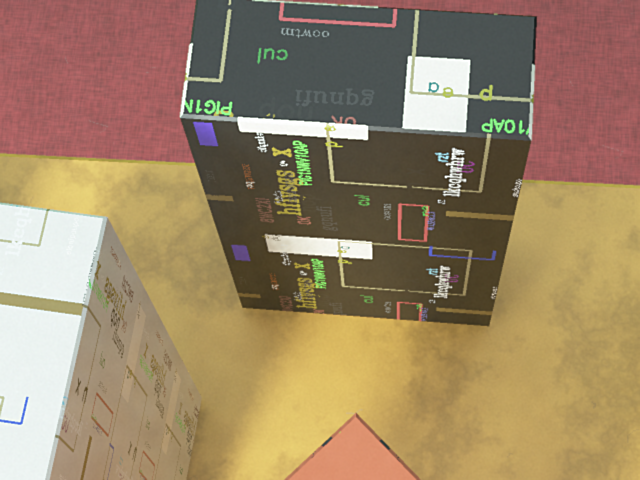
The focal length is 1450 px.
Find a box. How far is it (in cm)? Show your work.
Pixel: (361, 153)
Endpoints: (191, 152), (523, 171)
Apparent span = sqrt((523 - 191)^2 + (171 - 152)^2) = 333 px
Actual span: about 8.8 cm
Distance = focal length * actual span / apparent span = 1450 * 8.8 / 333 = 38.3 cm
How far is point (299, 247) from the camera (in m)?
0.453
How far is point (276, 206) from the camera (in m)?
0.421
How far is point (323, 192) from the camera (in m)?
0.407
